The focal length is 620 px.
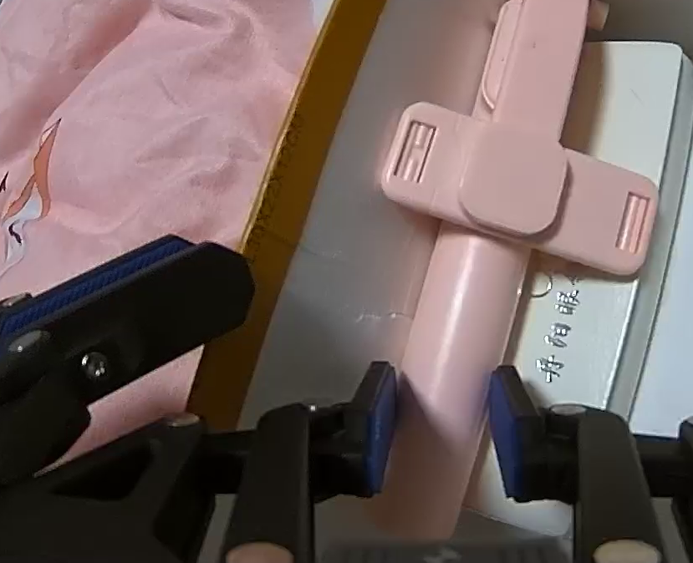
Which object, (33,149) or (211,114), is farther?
(33,149)

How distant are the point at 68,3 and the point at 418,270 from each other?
0.863ft

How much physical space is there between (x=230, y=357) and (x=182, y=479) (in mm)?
54

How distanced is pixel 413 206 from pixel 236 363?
0.058m

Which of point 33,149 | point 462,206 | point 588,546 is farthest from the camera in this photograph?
point 33,149

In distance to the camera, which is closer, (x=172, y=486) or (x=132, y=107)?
(x=172, y=486)

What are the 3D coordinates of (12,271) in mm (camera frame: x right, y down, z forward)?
(-162, -1, 271)

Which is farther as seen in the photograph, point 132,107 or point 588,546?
point 132,107

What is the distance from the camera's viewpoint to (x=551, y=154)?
0.146m

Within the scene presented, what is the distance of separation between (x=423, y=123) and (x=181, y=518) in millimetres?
112

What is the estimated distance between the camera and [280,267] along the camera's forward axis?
0.138 metres

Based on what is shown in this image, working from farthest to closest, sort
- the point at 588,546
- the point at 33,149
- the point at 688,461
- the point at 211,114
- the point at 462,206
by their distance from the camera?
the point at 33,149 → the point at 211,114 → the point at 462,206 → the point at 688,461 → the point at 588,546

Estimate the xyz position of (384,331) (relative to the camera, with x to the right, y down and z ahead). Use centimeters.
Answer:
(1.0, 1.3, 16.5)

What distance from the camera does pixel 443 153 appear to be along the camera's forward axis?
152 millimetres

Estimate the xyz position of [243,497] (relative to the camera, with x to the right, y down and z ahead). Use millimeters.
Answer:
(-13, 27, 74)

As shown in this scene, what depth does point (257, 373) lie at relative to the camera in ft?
0.453

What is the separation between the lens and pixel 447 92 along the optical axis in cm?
16.5

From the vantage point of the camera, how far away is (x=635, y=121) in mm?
163

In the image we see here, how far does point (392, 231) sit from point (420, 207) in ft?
0.036

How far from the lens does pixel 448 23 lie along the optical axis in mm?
162

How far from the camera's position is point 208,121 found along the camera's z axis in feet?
0.808

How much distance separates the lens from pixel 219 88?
0.256m
